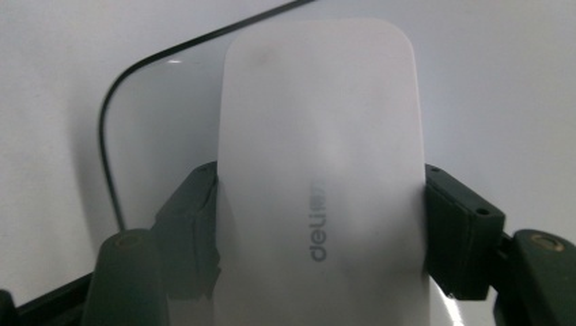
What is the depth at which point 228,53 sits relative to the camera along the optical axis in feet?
0.299

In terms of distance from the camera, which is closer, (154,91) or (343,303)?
(343,303)

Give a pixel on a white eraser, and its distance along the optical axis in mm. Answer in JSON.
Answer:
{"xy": [324, 163], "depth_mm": 82}

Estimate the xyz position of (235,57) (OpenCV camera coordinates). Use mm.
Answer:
(-16, -32, 91)

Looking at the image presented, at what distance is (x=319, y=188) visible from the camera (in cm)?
8.1

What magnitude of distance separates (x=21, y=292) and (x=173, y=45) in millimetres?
158

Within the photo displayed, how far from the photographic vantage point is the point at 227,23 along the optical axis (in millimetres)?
243

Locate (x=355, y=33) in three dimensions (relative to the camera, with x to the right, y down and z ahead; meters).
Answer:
(0.021, -0.040, 0.090)

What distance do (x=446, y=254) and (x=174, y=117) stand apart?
0.107 metres

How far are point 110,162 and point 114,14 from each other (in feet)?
0.365

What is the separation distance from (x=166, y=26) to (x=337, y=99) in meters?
0.169

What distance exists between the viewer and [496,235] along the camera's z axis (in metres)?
0.065

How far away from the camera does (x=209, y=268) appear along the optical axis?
2.95 inches

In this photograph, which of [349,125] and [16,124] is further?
[16,124]

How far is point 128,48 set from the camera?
17.8 cm

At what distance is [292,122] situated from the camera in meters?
0.085

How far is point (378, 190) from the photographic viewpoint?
8.0 cm

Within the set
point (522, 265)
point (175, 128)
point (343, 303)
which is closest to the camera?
point (522, 265)
